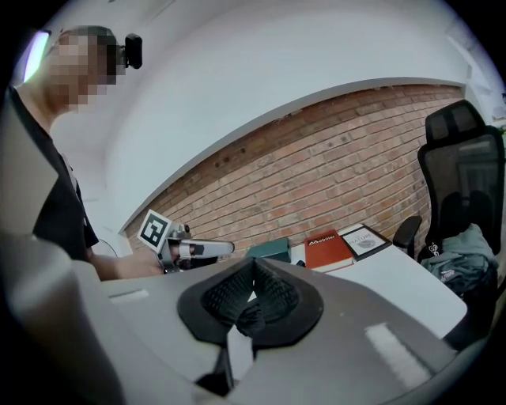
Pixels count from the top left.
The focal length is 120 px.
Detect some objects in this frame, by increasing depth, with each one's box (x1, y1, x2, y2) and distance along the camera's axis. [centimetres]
- red book: [304, 230, 353, 272], 41.2 cm
- green box: [246, 237, 291, 263], 54.6 cm

